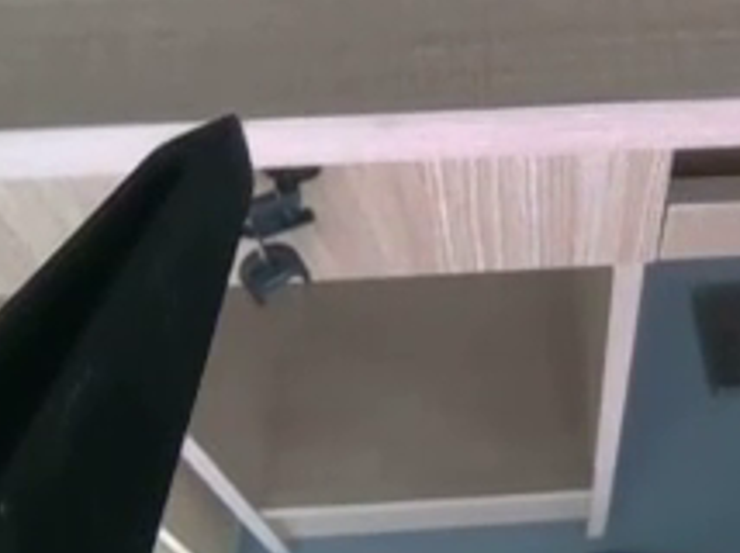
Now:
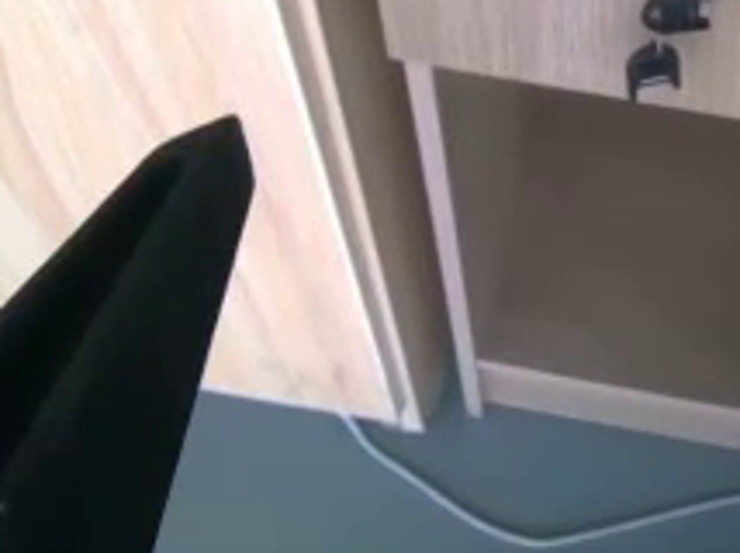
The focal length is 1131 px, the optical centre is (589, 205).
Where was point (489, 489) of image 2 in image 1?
out of view
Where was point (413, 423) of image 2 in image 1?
out of view
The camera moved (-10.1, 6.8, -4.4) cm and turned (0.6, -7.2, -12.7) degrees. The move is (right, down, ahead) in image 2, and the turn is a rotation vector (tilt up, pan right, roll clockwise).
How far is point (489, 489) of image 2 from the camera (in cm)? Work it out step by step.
In image 1: out of view, so can't triangulate
Depth ≈ 105.0 cm
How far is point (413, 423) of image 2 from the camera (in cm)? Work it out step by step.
In image 1: out of view, so can't triangulate
Depth ≈ 102.9 cm
